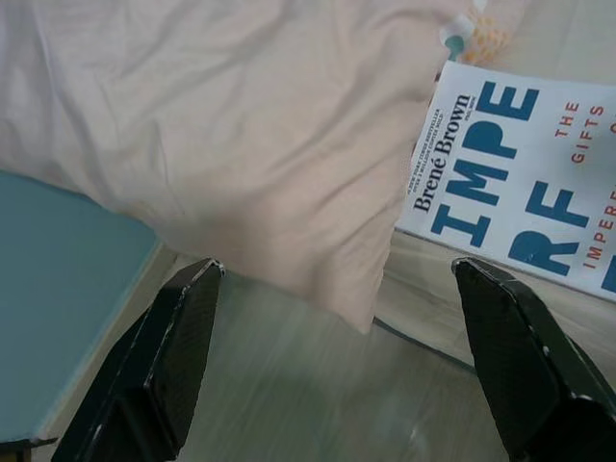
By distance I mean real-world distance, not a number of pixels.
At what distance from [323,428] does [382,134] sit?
1.762 ft

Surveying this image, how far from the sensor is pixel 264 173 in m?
0.261

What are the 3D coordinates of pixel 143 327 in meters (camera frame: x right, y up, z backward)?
(-0.033, -0.019, -0.077)

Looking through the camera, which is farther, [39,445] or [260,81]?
[39,445]

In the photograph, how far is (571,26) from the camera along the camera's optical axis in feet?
1.204

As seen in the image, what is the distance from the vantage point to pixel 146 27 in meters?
0.275

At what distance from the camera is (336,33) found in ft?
0.906

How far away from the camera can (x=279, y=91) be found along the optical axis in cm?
26.7

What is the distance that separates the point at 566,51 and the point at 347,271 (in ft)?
0.955

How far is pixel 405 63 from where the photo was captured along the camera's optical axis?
284 mm

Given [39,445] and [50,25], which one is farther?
[39,445]

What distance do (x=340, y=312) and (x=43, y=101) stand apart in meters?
0.269

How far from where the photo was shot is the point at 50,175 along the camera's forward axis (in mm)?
316

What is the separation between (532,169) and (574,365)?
265mm

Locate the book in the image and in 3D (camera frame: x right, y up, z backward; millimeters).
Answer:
[510,193], at (152, 27, -299)

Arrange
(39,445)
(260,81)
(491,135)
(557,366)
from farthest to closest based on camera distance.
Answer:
(39,445) > (491,135) > (260,81) > (557,366)

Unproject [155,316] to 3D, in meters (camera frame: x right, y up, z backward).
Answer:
(-0.032, -0.018, -0.079)

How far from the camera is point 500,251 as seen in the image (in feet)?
0.982
